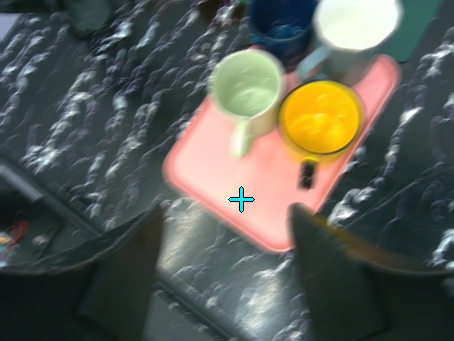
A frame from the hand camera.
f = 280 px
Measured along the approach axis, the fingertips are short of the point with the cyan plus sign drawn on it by 14.0 centimetres.
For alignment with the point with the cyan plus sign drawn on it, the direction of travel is right.
